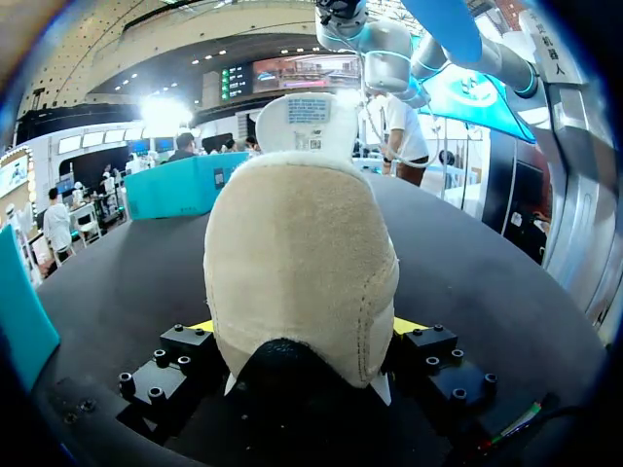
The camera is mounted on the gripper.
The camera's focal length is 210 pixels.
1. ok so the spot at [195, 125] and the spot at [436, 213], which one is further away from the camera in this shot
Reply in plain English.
That would be the spot at [195, 125].
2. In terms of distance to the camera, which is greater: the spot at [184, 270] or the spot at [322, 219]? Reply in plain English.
The spot at [184, 270], I'd say.
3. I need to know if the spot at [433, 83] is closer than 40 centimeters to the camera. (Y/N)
N.
